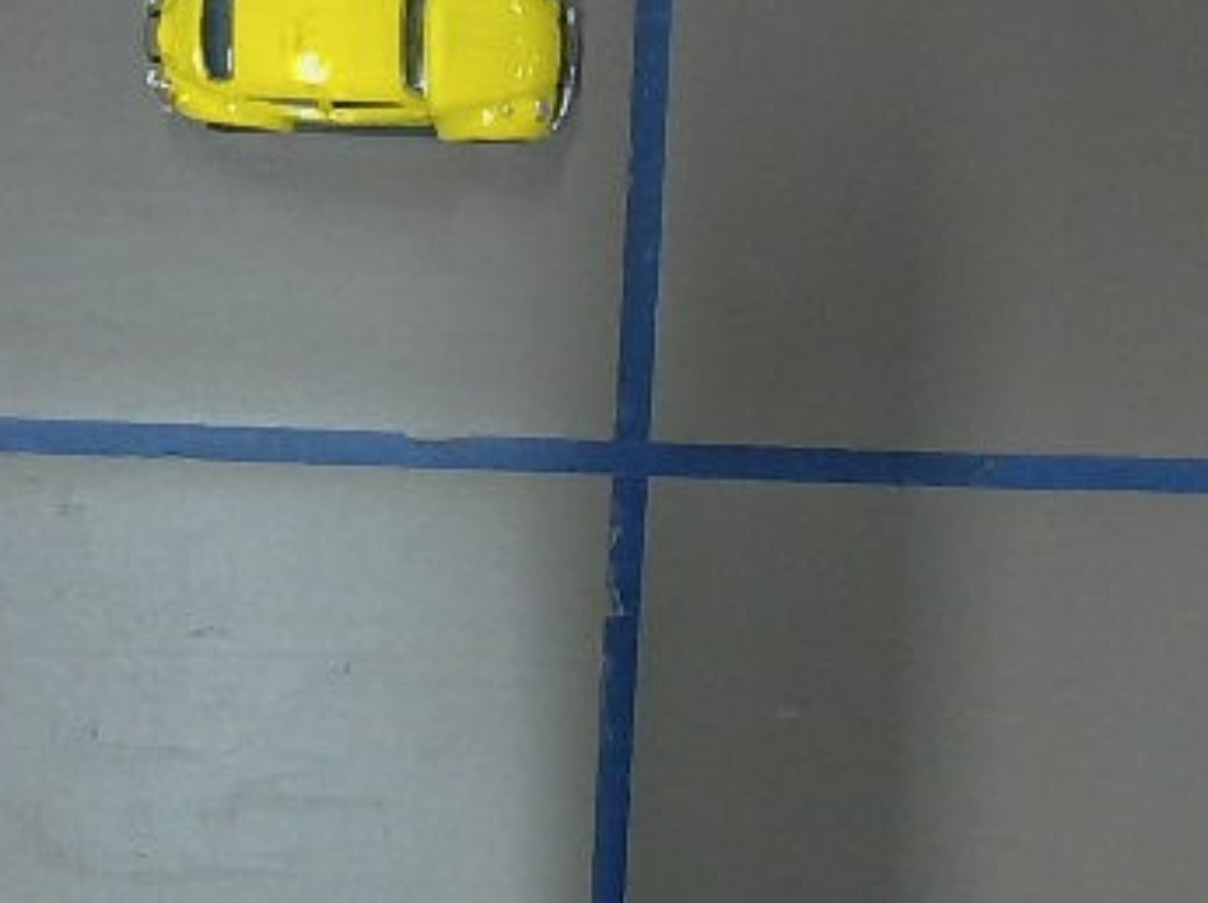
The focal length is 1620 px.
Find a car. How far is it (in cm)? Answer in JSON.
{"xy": [267, 40], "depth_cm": 41.4}
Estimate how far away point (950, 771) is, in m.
0.48
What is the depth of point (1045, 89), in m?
0.45
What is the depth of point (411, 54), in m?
0.42
